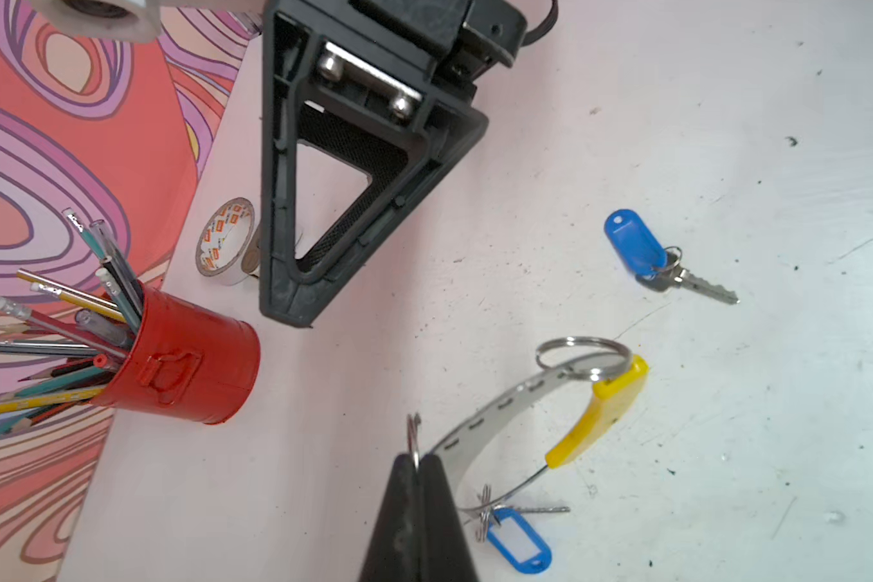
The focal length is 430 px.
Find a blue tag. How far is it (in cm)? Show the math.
Pixel: (634, 245)
Opposite edges: (610, 214), (657, 273)
Size in the image = sqrt((657 - 610)^2 + (273 - 214)^2) = 75 px
Real size: about 4.8 cm
Distance from the camera = focal length * real size / size in the image = 430 * 4.8 / 75 = 27.5 cm
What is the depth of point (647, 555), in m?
0.217
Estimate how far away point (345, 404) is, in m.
0.340
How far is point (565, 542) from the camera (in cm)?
23.6
